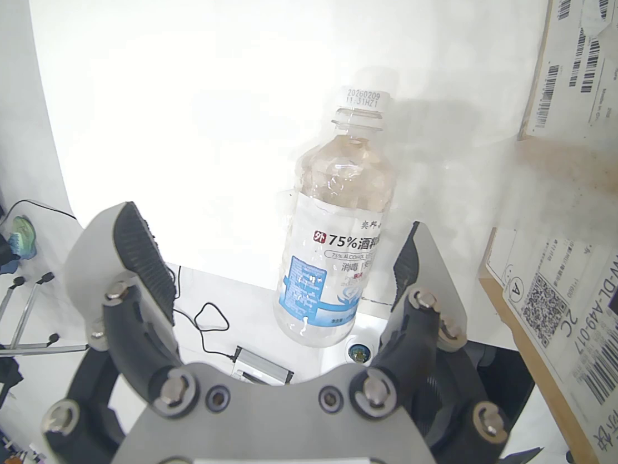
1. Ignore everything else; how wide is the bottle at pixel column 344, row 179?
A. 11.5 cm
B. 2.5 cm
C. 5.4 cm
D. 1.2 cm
C
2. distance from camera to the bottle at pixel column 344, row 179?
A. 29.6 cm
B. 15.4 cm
B
